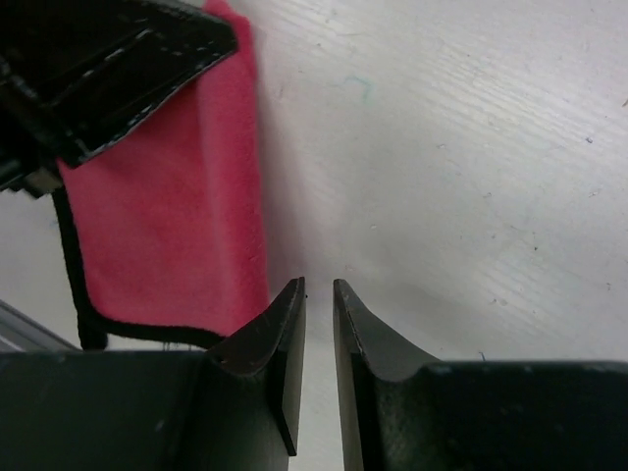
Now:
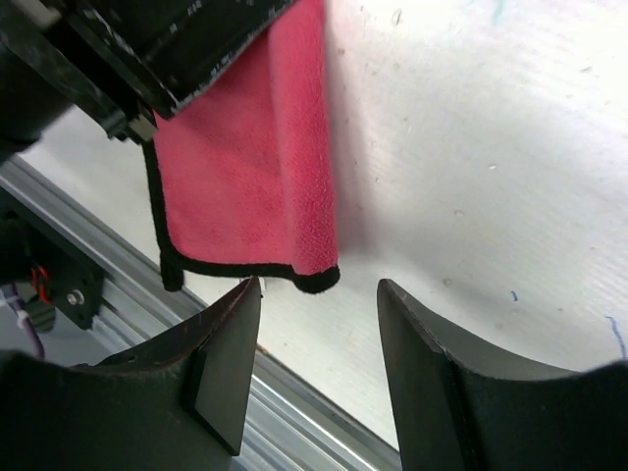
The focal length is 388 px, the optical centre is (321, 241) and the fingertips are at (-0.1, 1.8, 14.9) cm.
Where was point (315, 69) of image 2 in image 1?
[248, 123]
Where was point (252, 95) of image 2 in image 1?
[182, 147]
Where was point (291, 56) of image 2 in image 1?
[222, 109]
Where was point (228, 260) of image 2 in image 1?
[155, 321]
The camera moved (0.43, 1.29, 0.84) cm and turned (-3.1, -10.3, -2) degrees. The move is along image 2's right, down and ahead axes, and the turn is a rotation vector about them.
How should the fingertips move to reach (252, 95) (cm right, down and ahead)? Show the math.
Match in image 1: (182, 147)
Lens distortion: small
Corrected for the turn = (182, 147) rotated by (3.1, 10.3, 2) degrees = (259, 126)
Parallax in y = 126 - 95 = 31 px
Pixels from centre = 126 - 241 = -115 px
Depth = (focal length * move down - pixels from centre * move ahead) / parallax = (388 * 1.29 - (-115) * 0.84) / 31 = (500.52 - (-96.6)) / 31 = 597.12 / 31 = 19.3 cm
Right of the camera = (x - centre x) * depth / focal length = (252 - 321) * 19.3 / 388 = -3.4 cm
Down from the camera = (y - centre y) * depth / focal length = (95 - 241) * 19.3 / 388 = -7.3 cm
Offset = (right, down, depth) - fingertips = (-3.4, -7.3, 19.3) - (-0.1, 1.8, 14.9) = (-3.3, -9.1, 4.4) cm
Is that point where the fingertips would close? no
